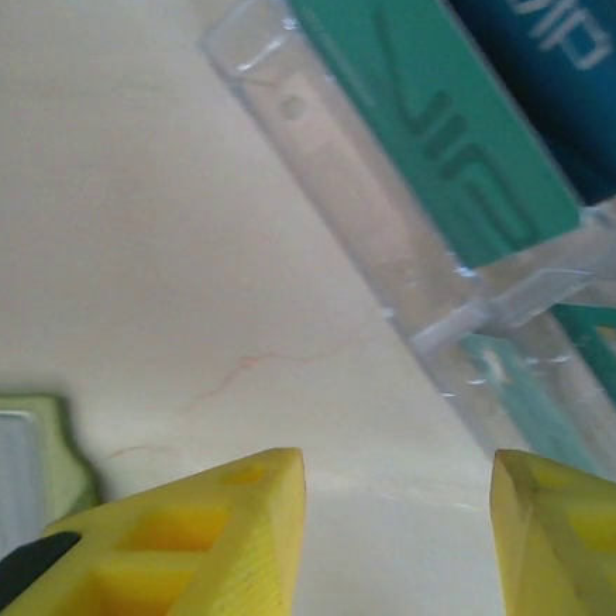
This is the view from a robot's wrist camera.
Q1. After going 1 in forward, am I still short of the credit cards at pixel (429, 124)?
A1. Yes

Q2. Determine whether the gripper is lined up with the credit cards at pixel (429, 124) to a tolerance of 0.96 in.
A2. No

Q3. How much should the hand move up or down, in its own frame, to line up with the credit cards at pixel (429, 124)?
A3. 1.9 in up

